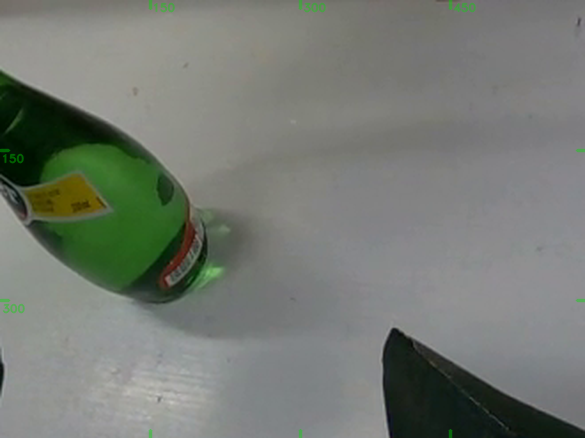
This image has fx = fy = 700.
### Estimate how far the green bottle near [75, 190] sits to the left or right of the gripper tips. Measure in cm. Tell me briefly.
My estimate is 5.3 cm to the left.

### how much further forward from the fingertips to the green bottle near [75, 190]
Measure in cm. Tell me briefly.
12.6 cm from the fingertips.

